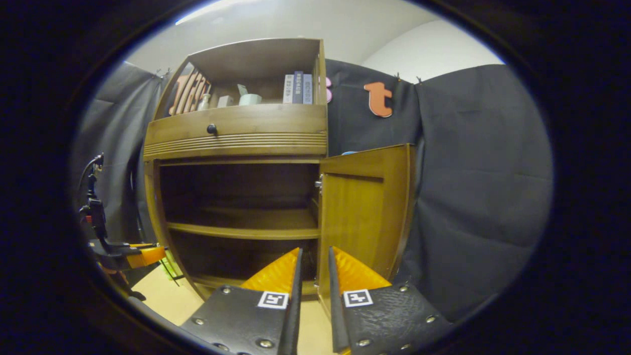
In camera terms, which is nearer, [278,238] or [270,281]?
[270,281]

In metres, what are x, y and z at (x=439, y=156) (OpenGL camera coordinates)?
(0.731, 0.147, -0.743)

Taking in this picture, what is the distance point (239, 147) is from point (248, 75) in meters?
0.635

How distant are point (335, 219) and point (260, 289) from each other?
0.232 metres

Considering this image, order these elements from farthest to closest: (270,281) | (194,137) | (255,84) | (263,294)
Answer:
(255,84)
(194,137)
(270,281)
(263,294)

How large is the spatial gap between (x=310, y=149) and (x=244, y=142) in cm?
15.5

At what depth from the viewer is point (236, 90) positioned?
0.668 m

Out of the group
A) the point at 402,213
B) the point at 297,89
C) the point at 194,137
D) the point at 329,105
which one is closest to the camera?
the point at 402,213

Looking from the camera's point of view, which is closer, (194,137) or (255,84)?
(194,137)

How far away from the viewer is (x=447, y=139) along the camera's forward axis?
26.81 inches

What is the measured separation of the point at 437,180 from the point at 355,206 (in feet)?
2.784

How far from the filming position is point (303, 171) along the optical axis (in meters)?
0.709

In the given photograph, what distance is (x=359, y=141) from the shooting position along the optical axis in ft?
2.772

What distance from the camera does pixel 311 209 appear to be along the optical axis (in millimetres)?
562

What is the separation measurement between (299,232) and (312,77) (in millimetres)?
700

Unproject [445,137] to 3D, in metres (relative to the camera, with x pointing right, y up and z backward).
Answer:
(0.761, 0.273, -0.694)

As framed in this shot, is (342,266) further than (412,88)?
No

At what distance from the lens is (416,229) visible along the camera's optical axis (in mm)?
878

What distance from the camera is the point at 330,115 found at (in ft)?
2.740

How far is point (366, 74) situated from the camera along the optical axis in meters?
0.882

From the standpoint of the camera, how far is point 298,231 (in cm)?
42.8

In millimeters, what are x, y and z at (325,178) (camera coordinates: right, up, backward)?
(21, -3, -348)

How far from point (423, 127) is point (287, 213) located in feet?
3.343
